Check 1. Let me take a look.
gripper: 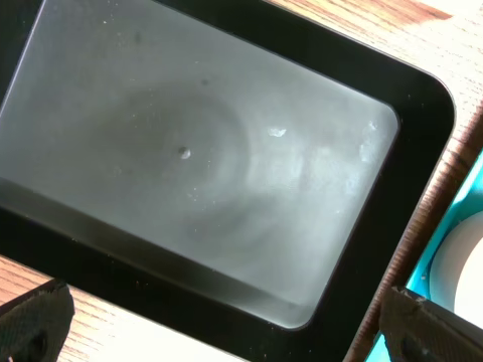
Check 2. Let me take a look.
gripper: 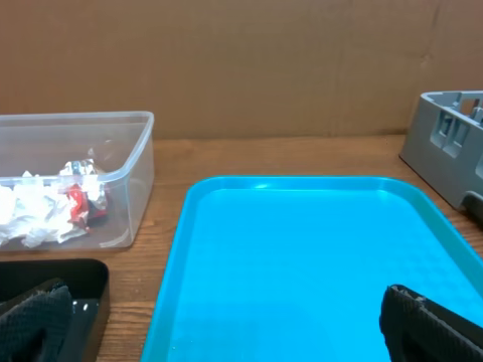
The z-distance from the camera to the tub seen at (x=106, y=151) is 46.4 centimeters.
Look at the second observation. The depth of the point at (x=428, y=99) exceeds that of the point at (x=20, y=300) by 41.7 centimeters.
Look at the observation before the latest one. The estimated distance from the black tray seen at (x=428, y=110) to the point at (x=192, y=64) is 14.9 centimeters.
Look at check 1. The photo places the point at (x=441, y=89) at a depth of 18.1 centimeters.
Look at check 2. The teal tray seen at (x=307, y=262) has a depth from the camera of 33.6 centimeters.
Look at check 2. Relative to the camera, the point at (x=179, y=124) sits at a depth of 61.4 centimeters.
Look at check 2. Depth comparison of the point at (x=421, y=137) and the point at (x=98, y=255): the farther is the point at (x=421, y=137).
